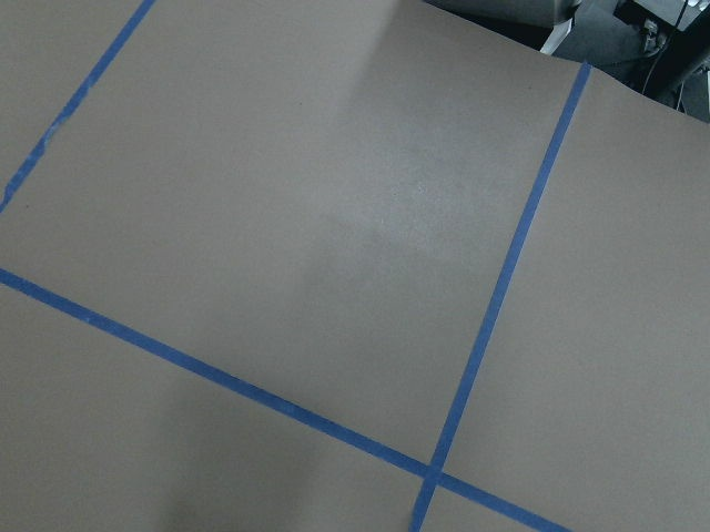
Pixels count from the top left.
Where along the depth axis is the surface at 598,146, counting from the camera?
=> The surface at 598,146 appears at a camera distance of 493 mm.
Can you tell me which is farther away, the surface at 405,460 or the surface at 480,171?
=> Of the surface at 405,460 and the surface at 480,171, the one with the larger depth is the surface at 480,171.
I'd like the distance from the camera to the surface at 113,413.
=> In this image, the depth of the surface at 113,413 is roughly 389 mm.
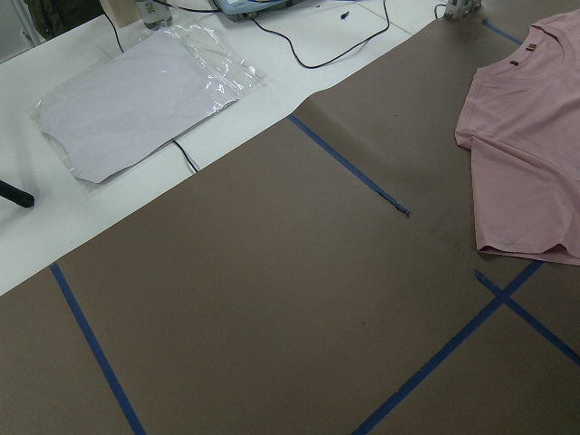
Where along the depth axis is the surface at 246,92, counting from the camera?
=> The surface at 246,92 appears at a camera distance of 862 mm.
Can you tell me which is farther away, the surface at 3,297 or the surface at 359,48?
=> Of the surface at 3,297 and the surface at 359,48, the one with the larger depth is the surface at 359,48.
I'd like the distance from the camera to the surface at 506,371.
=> In this image, the depth of the surface at 506,371 is roughly 446 mm.
